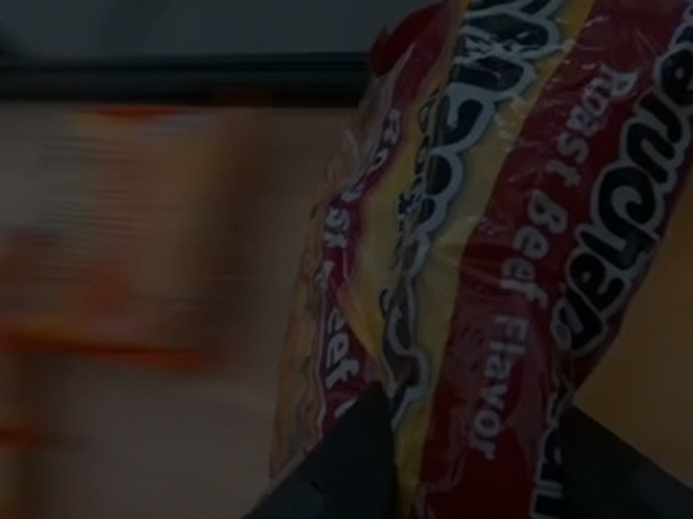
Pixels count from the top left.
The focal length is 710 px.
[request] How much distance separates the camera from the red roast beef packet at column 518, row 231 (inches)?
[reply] 3.1 in
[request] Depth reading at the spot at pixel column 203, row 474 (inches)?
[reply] 11.7 in
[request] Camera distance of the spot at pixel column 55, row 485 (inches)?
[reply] 12.6 in
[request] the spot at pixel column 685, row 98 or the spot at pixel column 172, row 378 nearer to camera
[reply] the spot at pixel column 685, row 98
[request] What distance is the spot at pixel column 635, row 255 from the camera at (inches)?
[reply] 3.2 in
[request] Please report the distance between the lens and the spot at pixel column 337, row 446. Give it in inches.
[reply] 3.1 in
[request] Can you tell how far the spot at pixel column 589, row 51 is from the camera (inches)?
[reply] 3.4 in
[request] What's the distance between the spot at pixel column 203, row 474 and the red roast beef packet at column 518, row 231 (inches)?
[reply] 9.8 in
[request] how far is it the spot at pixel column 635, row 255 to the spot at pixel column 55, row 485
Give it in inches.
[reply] 12.1 in
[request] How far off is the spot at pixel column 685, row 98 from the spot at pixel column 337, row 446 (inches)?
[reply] 2.3 in
